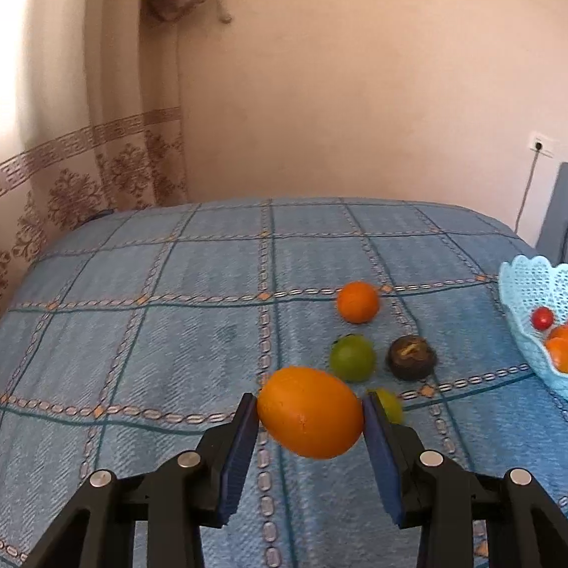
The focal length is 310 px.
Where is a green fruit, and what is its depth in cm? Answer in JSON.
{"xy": [353, 356], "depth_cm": 21.5}
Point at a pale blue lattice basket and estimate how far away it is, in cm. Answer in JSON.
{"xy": [533, 280], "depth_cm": 28.4}
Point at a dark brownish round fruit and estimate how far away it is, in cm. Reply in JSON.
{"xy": [411, 358], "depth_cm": 22.2}
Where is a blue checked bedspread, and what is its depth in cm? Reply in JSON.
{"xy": [137, 331], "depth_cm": 24.7}
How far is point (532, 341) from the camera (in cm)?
18.2
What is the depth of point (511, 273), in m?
0.272
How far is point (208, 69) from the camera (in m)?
0.745
